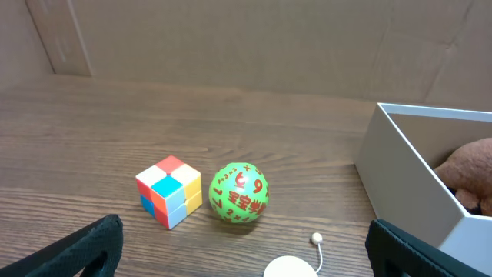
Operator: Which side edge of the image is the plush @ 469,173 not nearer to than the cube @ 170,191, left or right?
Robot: left
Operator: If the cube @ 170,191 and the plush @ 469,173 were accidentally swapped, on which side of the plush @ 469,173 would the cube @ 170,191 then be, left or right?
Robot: right
